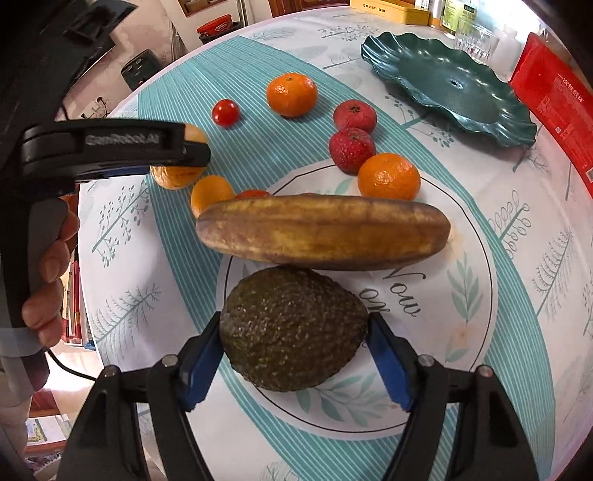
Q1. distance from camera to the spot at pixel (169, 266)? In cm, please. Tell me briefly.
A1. Depth: 15.8cm.

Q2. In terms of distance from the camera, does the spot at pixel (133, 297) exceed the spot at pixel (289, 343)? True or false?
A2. True

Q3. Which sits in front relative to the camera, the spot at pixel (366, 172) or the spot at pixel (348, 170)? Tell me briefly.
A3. The spot at pixel (366, 172) is closer to the camera.

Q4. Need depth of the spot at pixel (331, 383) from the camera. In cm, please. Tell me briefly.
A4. Around 12.3cm.

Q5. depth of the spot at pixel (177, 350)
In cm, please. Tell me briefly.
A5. The camera is 14.1cm from the spot at pixel (177, 350).

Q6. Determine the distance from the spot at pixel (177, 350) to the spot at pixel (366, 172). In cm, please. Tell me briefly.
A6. Estimated: 17.8cm.

